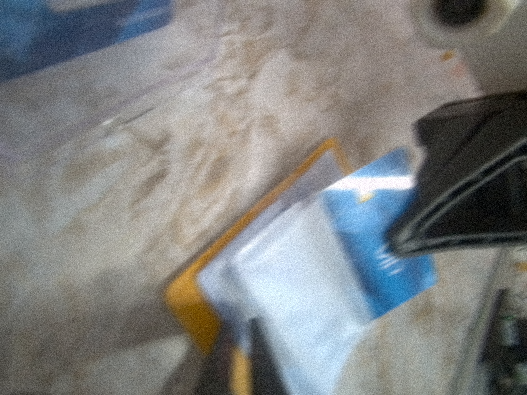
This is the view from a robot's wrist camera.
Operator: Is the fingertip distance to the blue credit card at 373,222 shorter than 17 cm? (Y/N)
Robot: Y
